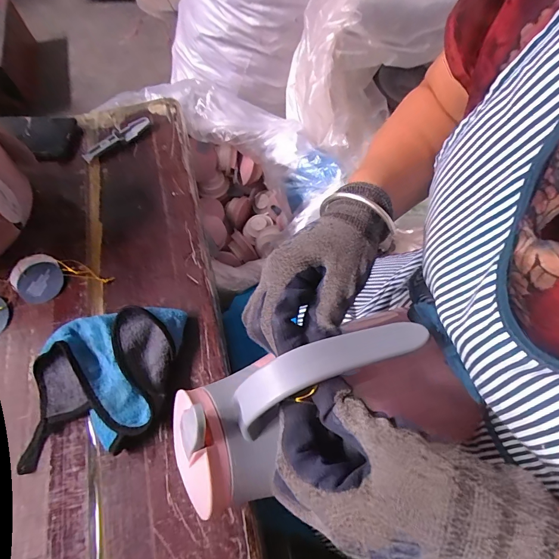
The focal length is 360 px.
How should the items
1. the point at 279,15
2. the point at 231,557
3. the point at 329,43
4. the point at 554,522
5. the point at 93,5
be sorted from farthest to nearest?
the point at 93,5 > the point at 279,15 > the point at 329,43 > the point at 231,557 > the point at 554,522

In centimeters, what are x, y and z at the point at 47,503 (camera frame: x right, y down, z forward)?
(-20.0, 19.4, 30.7)

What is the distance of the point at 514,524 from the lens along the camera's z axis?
0.16 meters

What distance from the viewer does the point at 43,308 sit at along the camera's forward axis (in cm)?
39.3

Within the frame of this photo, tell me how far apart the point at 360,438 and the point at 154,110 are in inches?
21.15

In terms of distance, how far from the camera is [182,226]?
44.1 centimetres

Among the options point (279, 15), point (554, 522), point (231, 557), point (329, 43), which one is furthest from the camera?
point (279, 15)

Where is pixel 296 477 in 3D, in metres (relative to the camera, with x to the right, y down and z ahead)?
(0.009, 0.109, 0.196)

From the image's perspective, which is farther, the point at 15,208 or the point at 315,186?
the point at 315,186

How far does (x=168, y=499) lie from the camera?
12.06 inches

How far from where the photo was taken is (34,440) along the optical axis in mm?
325

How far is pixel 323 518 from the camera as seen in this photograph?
0.18 m

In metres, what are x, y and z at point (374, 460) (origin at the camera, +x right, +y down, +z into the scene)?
(0.051, 0.097, 0.190)

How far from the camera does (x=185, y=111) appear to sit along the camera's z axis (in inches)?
26.15

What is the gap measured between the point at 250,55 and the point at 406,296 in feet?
2.63

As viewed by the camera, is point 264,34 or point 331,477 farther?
point 264,34

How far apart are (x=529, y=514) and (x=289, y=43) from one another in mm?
960

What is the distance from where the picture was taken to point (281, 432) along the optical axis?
217mm

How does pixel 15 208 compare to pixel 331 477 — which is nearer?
pixel 331 477

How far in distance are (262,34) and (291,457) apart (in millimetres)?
930

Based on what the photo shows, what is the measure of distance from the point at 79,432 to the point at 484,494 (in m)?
0.33

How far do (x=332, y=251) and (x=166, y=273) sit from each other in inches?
9.37

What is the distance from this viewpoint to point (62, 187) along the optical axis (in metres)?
0.47
